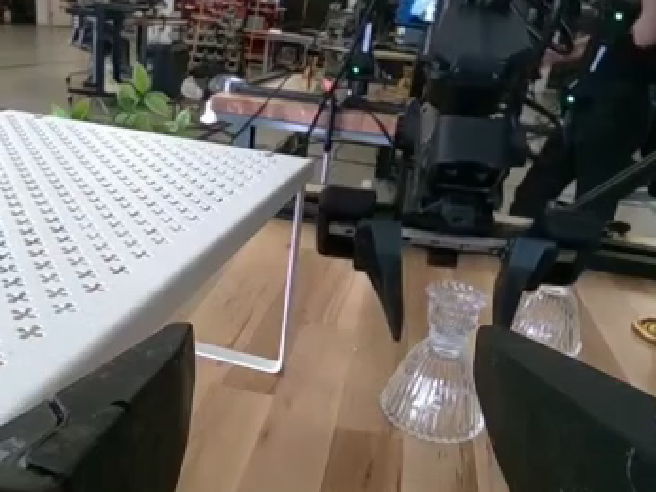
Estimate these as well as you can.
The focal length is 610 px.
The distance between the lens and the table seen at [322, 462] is 354 millimeters.
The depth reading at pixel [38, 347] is 149 millimeters.
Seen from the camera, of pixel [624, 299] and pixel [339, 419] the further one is pixel [624, 299].
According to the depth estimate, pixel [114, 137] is 369 millimeters from the camera.
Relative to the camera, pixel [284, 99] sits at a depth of 1751 millimeters.
